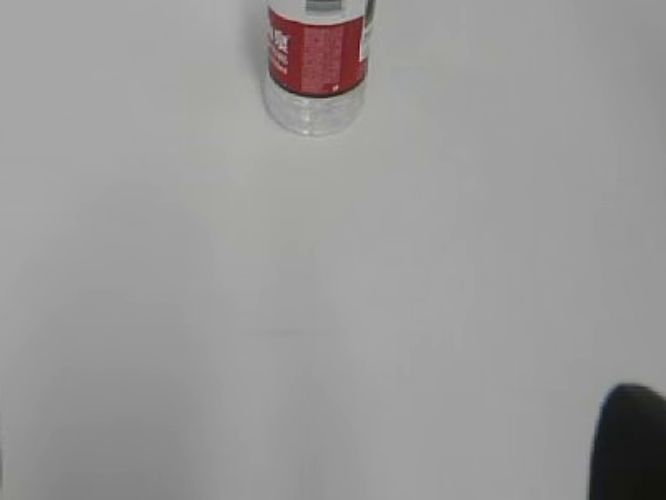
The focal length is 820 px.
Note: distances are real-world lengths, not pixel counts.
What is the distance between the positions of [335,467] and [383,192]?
16.9 centimetres

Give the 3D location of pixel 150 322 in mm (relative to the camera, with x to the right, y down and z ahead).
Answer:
(-91, 36, 406)

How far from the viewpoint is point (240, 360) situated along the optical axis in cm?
39.5

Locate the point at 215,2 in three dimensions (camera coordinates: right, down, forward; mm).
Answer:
(-86, -182, 590)

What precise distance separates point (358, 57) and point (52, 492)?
0.900ft

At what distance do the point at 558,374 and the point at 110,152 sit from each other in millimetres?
278

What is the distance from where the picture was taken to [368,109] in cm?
52.0

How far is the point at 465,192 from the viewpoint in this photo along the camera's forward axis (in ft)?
1.555

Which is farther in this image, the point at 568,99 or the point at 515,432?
the point at 568,99

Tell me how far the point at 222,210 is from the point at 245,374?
4.16 inches

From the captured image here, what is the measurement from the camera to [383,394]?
15.27 inches

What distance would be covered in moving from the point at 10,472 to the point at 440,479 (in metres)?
0.185

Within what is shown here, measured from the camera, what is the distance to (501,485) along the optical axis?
0.363 meters

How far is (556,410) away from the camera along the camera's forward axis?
388mm

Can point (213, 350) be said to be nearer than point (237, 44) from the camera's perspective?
Yes

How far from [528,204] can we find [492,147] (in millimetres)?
49

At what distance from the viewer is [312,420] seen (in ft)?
1.237

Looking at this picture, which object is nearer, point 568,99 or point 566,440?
point 566,440

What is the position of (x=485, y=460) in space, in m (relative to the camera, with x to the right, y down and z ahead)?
(0.066, 0.091, 0.370)

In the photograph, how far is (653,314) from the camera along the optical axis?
0.425 meters

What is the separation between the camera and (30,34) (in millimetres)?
555
